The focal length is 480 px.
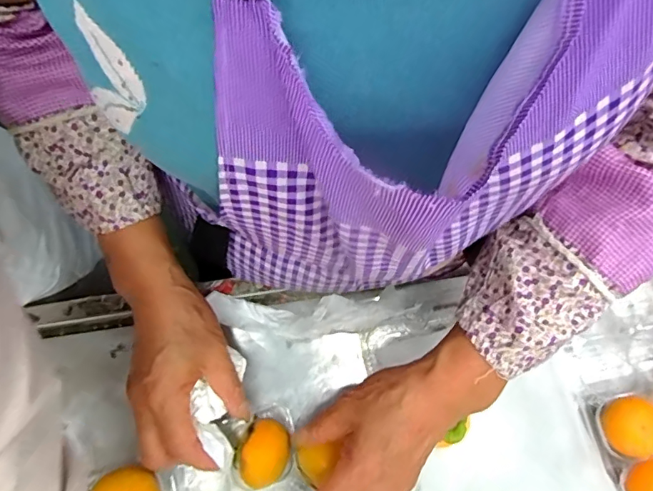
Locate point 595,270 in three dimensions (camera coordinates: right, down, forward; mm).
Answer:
(162, 15, 293)

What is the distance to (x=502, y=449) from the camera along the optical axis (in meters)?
0.421

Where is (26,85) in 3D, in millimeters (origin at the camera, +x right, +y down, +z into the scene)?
(-197, -105, 317)

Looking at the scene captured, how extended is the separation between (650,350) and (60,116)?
1.801ft

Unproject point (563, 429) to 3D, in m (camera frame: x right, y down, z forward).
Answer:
(0.207, 0.162, 0.422)

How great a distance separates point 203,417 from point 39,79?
25.7 centimetres

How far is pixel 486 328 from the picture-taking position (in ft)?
1.019

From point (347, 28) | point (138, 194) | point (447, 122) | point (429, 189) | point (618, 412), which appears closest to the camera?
point (347, 28)

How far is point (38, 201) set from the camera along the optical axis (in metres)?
0.421

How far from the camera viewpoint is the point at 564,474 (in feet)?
1.336

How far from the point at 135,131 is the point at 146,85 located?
0.031 meters

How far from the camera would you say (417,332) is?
1.498ft

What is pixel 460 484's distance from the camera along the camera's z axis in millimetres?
411

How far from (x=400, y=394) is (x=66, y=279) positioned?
32.4 centimetres

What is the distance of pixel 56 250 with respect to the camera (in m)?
0.432

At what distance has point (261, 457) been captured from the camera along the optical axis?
1.208 feet

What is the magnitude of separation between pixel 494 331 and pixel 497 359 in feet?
0.058

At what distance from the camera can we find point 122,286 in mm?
353

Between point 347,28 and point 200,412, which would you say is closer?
point 347,28

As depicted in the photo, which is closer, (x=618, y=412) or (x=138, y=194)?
(x=138, y=194)

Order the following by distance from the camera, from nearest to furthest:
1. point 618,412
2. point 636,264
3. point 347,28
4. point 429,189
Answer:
1. point 347,28
2. point 429,189
3. point 636,264
4. point 618,412

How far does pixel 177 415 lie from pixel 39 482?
123mm

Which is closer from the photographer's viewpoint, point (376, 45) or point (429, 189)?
point (376, 45)
